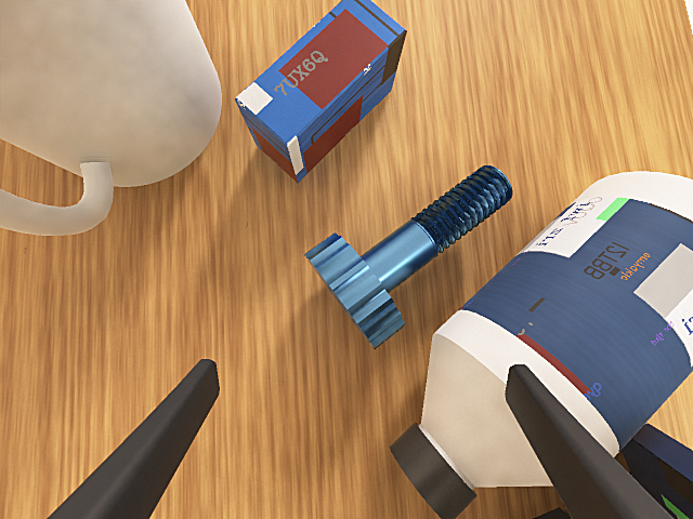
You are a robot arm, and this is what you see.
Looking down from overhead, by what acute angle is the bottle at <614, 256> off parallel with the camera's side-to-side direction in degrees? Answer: about 42 deg
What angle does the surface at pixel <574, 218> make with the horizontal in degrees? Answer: about 74 deg
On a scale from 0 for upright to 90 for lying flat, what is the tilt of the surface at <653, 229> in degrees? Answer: about 59 deg
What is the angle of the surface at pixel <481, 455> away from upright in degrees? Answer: about 53 deg
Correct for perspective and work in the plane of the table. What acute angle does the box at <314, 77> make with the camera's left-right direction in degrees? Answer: about 47 deg
